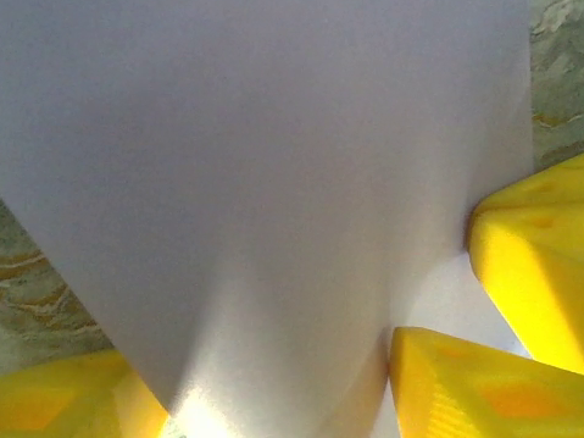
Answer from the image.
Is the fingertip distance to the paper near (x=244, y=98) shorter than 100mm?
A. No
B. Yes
B.
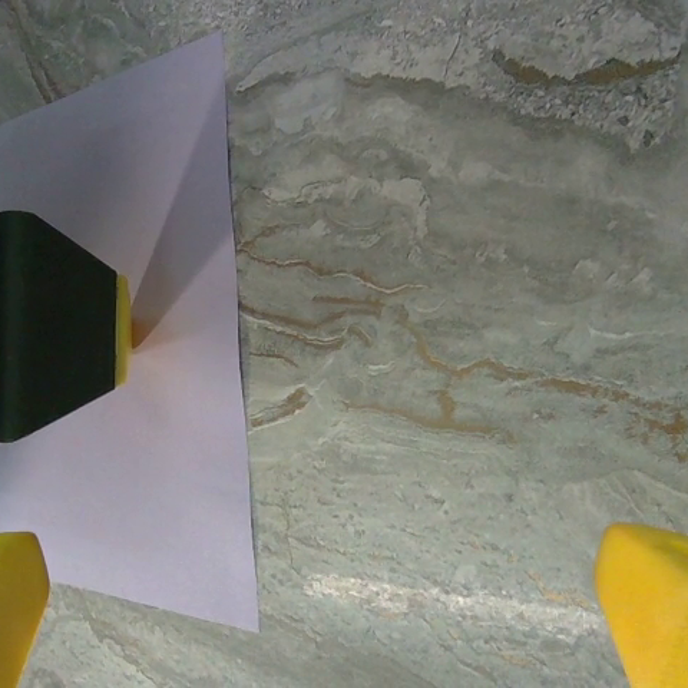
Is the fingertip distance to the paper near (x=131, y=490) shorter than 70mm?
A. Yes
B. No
B.
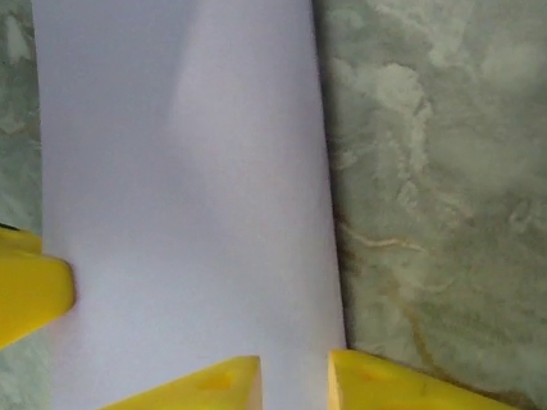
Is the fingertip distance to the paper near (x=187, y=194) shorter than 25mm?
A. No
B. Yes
A.
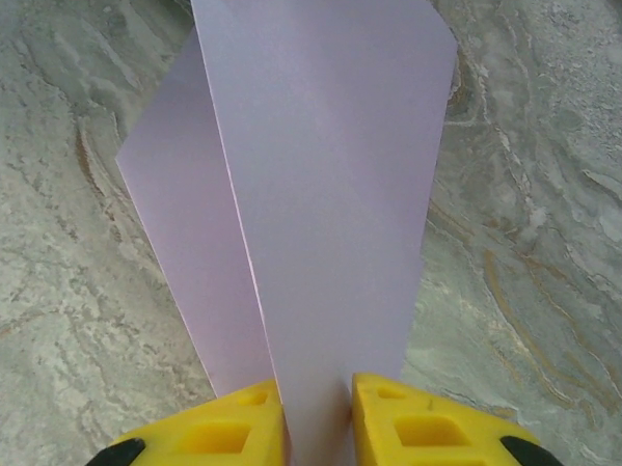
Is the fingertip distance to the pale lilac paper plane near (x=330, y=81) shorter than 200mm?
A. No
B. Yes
B.
